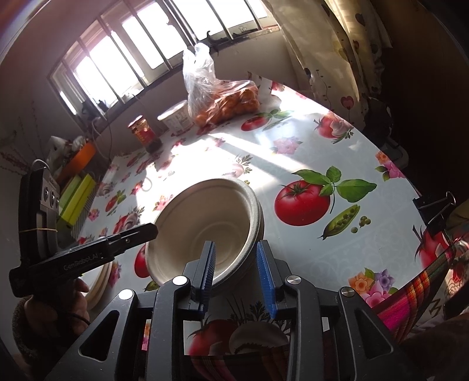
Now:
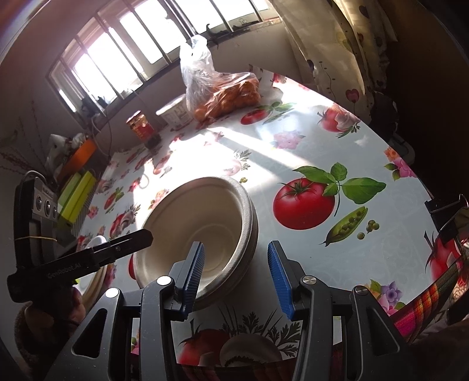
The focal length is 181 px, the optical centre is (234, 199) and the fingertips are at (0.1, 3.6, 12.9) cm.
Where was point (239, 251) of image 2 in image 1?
[248, 246]
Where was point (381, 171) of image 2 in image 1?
[372, 173]
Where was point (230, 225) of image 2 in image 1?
[237, 223]
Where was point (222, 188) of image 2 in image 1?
[230, 189]
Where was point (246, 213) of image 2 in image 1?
[254, 210]
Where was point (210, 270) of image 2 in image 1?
[218, 264]
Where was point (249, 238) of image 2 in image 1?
[257, 234]
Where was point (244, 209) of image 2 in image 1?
[252, 207]
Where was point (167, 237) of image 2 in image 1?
[176, 235]
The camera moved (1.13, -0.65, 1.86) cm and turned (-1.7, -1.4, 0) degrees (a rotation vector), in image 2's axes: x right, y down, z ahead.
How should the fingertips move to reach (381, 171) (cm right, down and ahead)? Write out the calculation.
Same point in image 1: (372, 173)
Lens distortion: too large to triangulate
Depth: about 15.4 cm
Right of the camera: about 16.9 cm
Down from the camera: about -3.1 cm
Offset = (right, down, depth) - fingertips = (16.9, -3.1, 15.4) - (0.1, 3.6, 12.9) = (16.8, -6.7, 2.5) cm
Is that point where the fingertips would close? no
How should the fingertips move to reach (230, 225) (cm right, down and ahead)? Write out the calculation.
Same point in image 1: (237, 223)
Lens distortion: small
Corrected for the turn = (237, 223) rotated by (1.7, 1.4, 0) degrees = (241, 218)
Disparity in x = 241 - 230 = 11 px
Pixels from centre = 241 - 234 = 7 px
Depth = (focal length * move right - pixels from centre * move ahead) / disparity = (181 * 1.13 - 7 * 1.86) / 11 = (204.53 - 13.02) / 11 = 191.51 / 11 = 17.4 cm
Right of the camera = (x - centre x) * depth / focal length = (230 - 234) * 17.4 / 181 = -0.4 cm
Down from the camera = (y - centre y) * depth / focal length = (225 - 199) * 17.4 / 181 = 2.5 cm
Offset = (right, down, depth) - fingertips = (-0.4, 2.5, 17.4) - (0.1, 3.6, 12.9) = (-0.5, -1.1, 4.5) cm
Is that point where the fingertips would close? no
